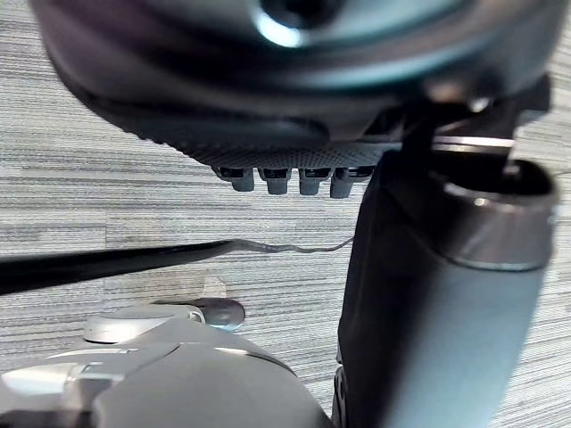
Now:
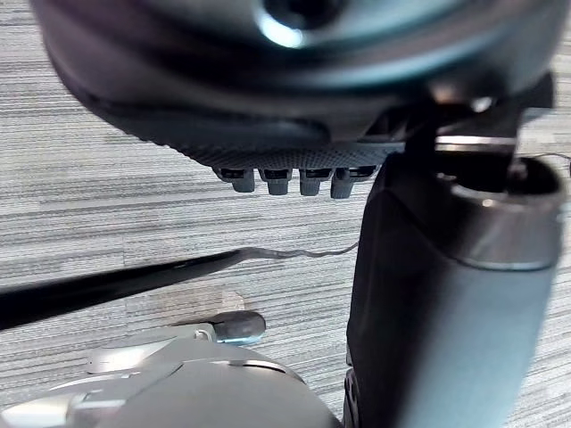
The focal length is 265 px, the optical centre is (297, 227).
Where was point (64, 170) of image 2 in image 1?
[51, 138]
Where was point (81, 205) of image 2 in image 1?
[66, 175]
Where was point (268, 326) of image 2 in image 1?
[248, 315]
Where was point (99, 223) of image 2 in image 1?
[83, 195]
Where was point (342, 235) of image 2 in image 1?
[328, 233]
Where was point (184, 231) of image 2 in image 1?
[171, 212]
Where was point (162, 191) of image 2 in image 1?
[152, 170]
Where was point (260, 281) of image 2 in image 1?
[244, 269]
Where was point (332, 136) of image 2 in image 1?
on the gripper
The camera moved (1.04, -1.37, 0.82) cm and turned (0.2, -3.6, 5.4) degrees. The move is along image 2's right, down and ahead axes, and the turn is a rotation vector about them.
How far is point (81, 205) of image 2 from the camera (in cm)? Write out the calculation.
In image 1: (66, 175)
Lens distortion: small
Without the rotation = (66, 175) rotated by (-0.2, 3.6, -5.4) degrees = (90, 199)
Parallax in x = 90 - 81 = 9 px, too small to triangulate
Estimated depth ≈ 55.3 cm
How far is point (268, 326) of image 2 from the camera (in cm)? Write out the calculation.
In image 1: (248, 315)
Lens distortion: small
Without the rotation = (248, 315) rotated by (-0.2, 3.6, -5.4) degrees = (273, 319)
Parallax in y = 319 - 326 = -7 px, too small to triangulate
Estimated depth ≈ 58.9 cm
